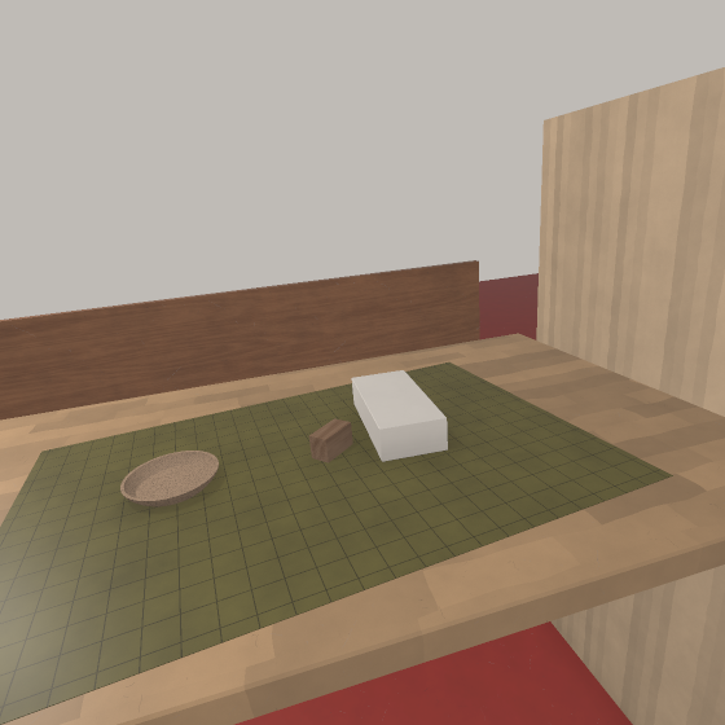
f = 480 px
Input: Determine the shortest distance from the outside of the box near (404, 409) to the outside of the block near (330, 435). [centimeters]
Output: 2.3
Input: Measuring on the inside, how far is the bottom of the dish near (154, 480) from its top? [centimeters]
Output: 1.2
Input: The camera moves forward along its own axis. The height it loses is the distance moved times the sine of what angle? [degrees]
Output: 19
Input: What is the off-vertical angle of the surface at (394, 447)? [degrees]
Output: 0
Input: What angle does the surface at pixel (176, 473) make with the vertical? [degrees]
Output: 89
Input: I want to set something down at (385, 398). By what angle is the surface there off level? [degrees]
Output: 0
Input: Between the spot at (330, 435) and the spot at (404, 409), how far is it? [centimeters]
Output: 9.3
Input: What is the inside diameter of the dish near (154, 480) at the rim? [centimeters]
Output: 9.5
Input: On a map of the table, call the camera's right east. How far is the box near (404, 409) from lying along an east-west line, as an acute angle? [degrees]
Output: 78
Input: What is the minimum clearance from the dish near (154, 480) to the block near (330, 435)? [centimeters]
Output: 10.4
